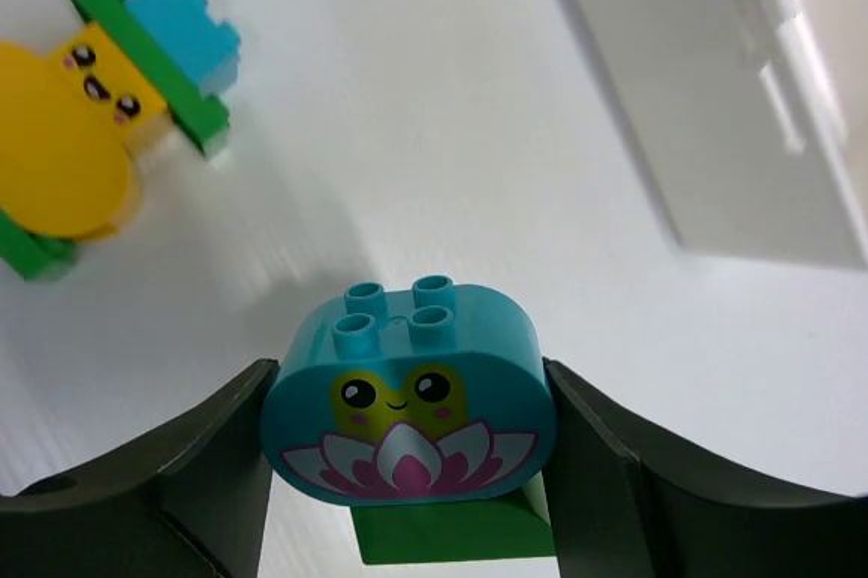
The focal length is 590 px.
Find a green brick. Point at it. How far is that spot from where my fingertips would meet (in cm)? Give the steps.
Where the fingertips would meet: pixel (406, 374), depth ≈ 14.9 cm
Green brick: pixel (452, 529), depth ≈ 13.3 cm
Ahead = object depth − fingertip depth = 13.3 − 14.9 = -1.6 cm
Right of the fingertips ≈ 1.1 cm
Down from the fingertips ≈ 3.3 cm
Distance = √(ahead² + right² + down²) = √((-1.6)² + 1.1² + 3.3²) = 3.8 cm
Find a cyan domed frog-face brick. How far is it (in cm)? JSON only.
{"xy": [401, 399], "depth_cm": 11.6}
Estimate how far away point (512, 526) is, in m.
0.13
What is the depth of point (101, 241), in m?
0.21
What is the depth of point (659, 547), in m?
0.07
